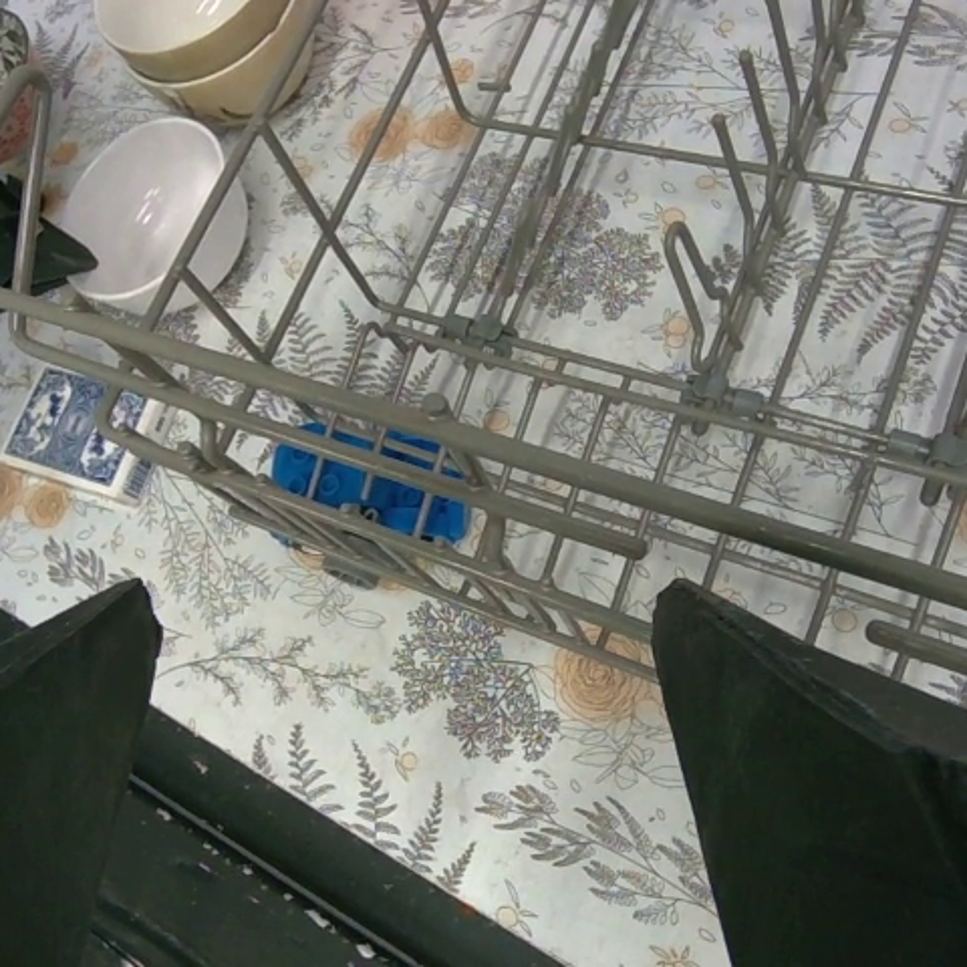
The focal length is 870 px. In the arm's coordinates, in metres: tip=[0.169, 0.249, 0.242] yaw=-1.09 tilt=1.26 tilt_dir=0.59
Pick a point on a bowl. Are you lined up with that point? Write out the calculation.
Bowl: at (140, 192)
Where the gripper would land, going straight down: (601, 731)
Gap right in the image ≈ -0.234 m
Gap up in the image ≈ 0.308 m
Image right, in the arm's axes = (cos(yaw), sin(yaw)) = (cos(-1.09), sin(-1.09)) = (0.462, -0.887)
Image up, in the arm's axes = (-sin(yaw), cos(yaw)) = (0.887, 0.462)
Move = gap right · image right + gap up · image up = -0.234 · (0.462, -0.887) + 0.308 · (0.887, 0.462) = (0.165, 0.350) m
Target = tip + move = (0.169, 0.249) + (0.165, 0.350) = (0.334, 0.599) m
Length of the move = √(0.165² + 0.350²) = 0.387 m
Lined up (within 0.02 m)? 0.387 ≥ 0.02, so no
